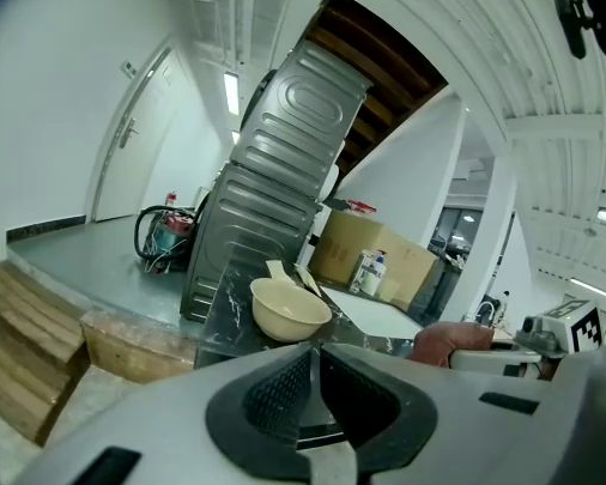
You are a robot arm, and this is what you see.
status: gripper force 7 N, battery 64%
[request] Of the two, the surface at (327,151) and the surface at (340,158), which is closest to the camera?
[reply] The closer one is the surface at (327,151).
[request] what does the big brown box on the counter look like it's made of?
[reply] it looks like it's made of cardboard.
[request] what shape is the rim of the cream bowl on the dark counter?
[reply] the rim of the bowl is round.
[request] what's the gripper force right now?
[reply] 7 N
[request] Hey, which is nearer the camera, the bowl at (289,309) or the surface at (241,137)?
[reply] That would be the bowl at (289,309).
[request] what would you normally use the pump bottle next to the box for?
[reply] a pump bottle like that is normally used to dispense a liquid such as soap or lotion.
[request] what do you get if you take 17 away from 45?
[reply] 28
